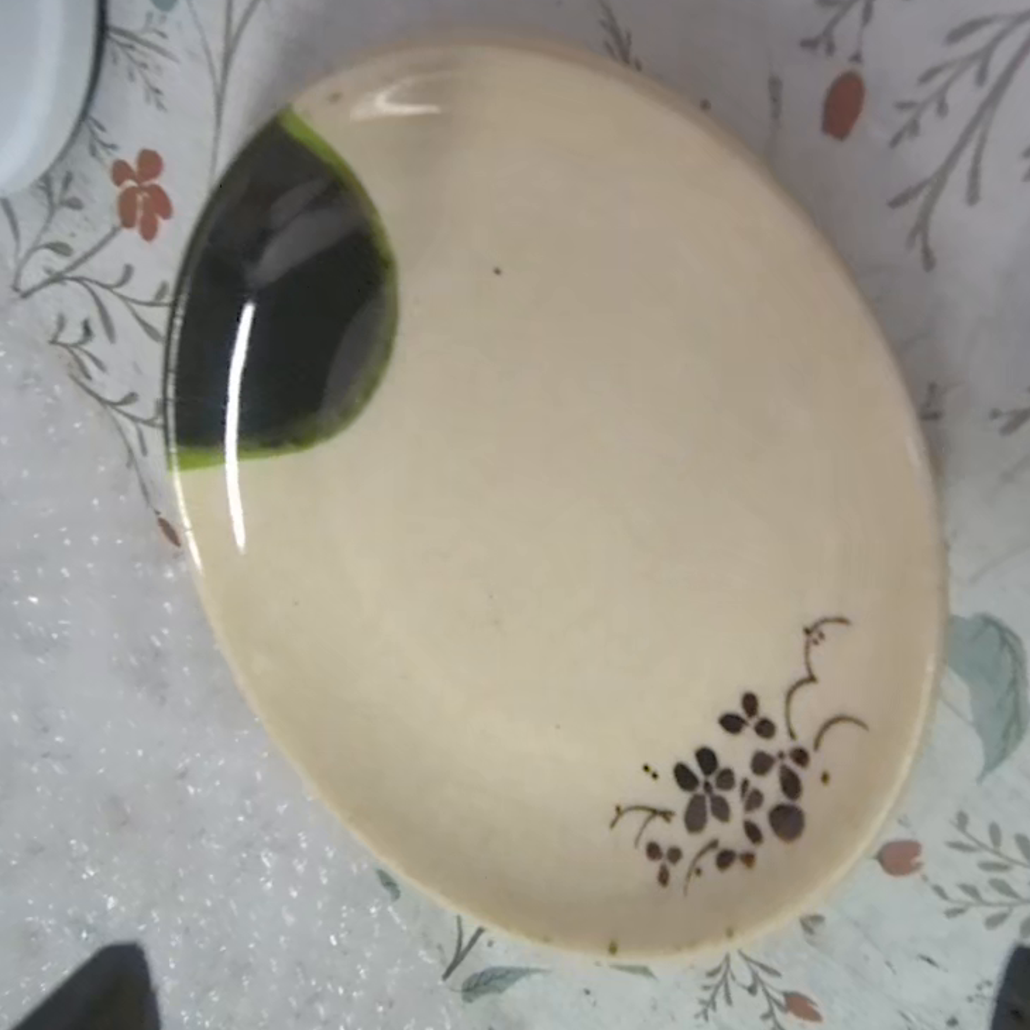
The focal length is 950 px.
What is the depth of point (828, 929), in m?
0.184
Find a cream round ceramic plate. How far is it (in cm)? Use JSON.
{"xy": [553, 483], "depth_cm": 17.3}
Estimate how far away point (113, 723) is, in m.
0.278
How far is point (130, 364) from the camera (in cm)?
22.7
